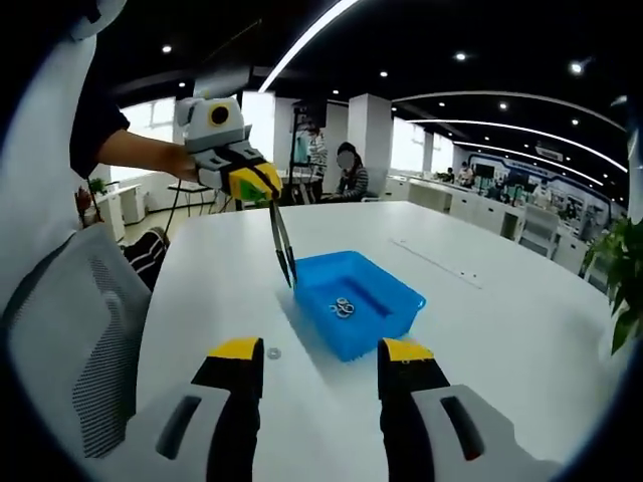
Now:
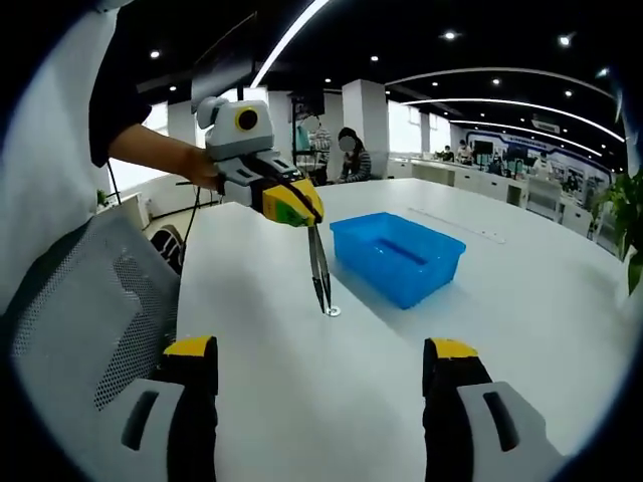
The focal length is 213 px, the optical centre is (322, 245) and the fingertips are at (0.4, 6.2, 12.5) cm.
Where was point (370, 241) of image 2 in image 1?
[332, 281]
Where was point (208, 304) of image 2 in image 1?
[172, 324]
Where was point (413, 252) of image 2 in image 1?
[374, 297]
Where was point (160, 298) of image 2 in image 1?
[130, 312]
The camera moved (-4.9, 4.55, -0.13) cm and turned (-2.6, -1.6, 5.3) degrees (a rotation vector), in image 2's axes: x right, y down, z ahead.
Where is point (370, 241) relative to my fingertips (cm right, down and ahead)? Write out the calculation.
Same point in image 1: (332, 281)
Lens distortion: small
Without the rotation = (332, 281) rotated by (2.6, 1.6, -5.3) degrees = (341, 270)
Disparity in x = 341 − 370 = -29 px
Pixels from centre = 341 − 322 = 19 px
Depth = (focal length × move right − pixels from centre × move ahead) ÷ disparity = (213 × (-4.9) − 19 × (-0.13)) ÷ (-29) = (-1043.7 − (-2.47)) ÷ (-29) = -1041.23 ÷ (-29) = 35.9 cm
Right of the camera = (x − centre x) × depth ÷ focal length = (370 − 322) × 35.9 ÷ 213 = 8.1 cm
Down from the camera = (y − centre y) × depth ÷ focal length = (241 − 245) × 35.9 ÷ 213 = -0.7 cm
Offset = (right, down, depth) − fingertips = (8.1, -0.7, 35.9) − (0.4, 6.2, 12.5) = (7.7, -6.9, 23.4) cm
Between the fingers? no
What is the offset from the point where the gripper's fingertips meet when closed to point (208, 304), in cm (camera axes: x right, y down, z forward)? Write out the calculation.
Same point in image 1: (172, 324)
Lens distortion: too large to triangulate
Depth ≈ 22.9 cm
Right of the camera ≈ -14.2 cm
Down from the camera ≈ 7.4 cm
Offset = (right, down, depth) − fingertips = (-14.2, 7.4, 22.9) − (0.4, 6.2, 12.5) = (-14.6, 1.2, 10.4) cm
Between the fingers? no
